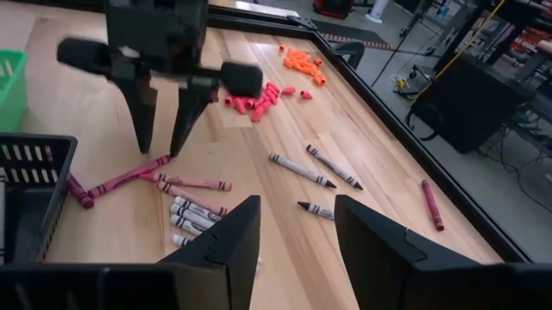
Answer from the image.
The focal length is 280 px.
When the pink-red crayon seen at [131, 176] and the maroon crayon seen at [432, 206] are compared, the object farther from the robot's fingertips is the maroon crayon.
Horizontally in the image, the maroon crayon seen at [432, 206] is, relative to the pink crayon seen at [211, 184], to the right.
